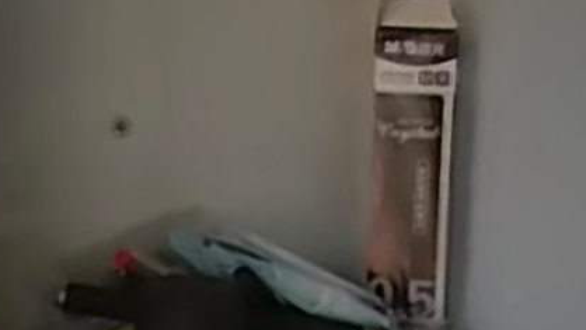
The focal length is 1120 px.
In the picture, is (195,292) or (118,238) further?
(118,238)

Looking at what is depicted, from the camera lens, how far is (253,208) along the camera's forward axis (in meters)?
0.68

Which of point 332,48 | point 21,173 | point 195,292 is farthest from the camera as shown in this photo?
point 332,48

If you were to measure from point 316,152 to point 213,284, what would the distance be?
0.18m

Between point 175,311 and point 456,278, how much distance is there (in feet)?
0.70

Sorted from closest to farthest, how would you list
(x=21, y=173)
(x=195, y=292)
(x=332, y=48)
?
(x=195, y=292) → (x=21, y=173) → (x=332, y=48)

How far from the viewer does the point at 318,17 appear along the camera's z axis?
65.0cm

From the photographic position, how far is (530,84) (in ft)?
2.33

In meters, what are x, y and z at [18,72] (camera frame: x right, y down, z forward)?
(-0.136, -0.046, 0.567)

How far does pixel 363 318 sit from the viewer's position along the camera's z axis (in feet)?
1.86

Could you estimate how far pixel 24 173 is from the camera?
22.33 inches

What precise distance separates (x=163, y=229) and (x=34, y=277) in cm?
7.5

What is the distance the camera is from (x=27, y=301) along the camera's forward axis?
52.6 cm

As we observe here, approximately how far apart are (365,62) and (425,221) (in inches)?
3.91

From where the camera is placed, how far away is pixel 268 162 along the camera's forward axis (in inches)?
26.48

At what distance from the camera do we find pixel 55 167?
0.57 meters

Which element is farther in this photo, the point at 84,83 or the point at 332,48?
the point at 332,48

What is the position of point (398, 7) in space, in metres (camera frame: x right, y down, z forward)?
(0.059, -0.088, 0.632)

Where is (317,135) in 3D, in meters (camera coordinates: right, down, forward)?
(0.015, -0.017, 0.669)

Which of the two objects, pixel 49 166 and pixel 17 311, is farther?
pixel 49 166

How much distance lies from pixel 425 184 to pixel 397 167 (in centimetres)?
1.9

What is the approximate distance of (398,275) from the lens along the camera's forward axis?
62.7 cm

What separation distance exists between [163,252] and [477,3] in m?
0.25
